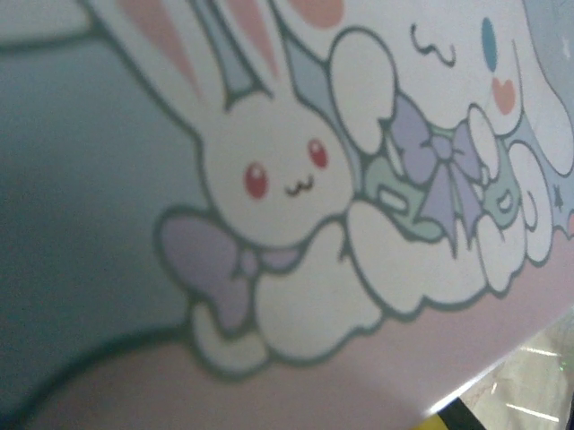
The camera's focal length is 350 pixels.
Query: The surface at 543,342: how much farther than the surface at 513,379? Give it in cm. Return JSON.
Result: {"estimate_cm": 4.0}
Query: how far apart the surface at 543,342 and the surface at 513,379
Give it in cm. Return JSON.
Result: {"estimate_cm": 6.4}
